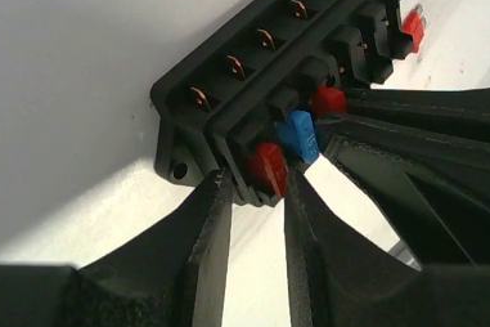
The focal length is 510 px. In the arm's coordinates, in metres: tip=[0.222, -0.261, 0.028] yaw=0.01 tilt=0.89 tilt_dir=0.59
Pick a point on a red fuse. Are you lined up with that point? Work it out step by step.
Red fuse: pixel (269, 169)
Going straight down, the gripper lands at: (234, 174)
Offset right in the picture ~ 0.003 m
Offset up in the picture ~ 0.005 m
Picture right, in the arm's axes = (cos(yaw), sin(yaw)) = (cos(0.01), sin(0.01)) = (1.000, 0.010)
Picture up, in the arm's axes = (-sin(yaw), cos(yaw)) = (-0.010, 1.000)
Move = offset right * picture right + offset up * picture up = 0.003 * (1.000, 0.010) + 0.005 * (-0.010, 1.000) = (0.003, 0.005) m
Target = tip + move = (0.222, -0.261) + (0.003, 0.005) = (0.225, -0.256) m
Length of the move = sqrt(0.003**2 + 0.005**2) = 0.006 m
Lined up (within 0.02 m)? 0.006 < 0.02, so yes
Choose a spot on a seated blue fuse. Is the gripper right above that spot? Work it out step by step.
Seated blue fuse: pixel (297, 134)
Going straight down, the gripper lands at: (234, 174)
Offset right in the picture ~ 0.015 m
Offset up in the picture ~ 0.012 m
Picture right, in the arm's axes = (cos(yaw), sin(yaw)) = (cos(0.01), sin(0.01)) = (1.000, 0.010)
Picture up, in the arm's axes = (-sin(yaw), cos(yaw)) = (-0.010, 1.000)
Move = offset right * picture right + offset up * picture up = 0.015 * (1.000, 0.010) + 0.012 * (-0.010, 1.000) = (0.015, 0.012) m
Target = tip + move = (0.222, -0.261) + (0.015, 0.012) = (0.237, -0.249) m
Length of the move = sqrt(0.015**2 + 0.012**2) = 0.019 m
Lined up (within 0.02 m)? 0.019 < 0.02, so yes
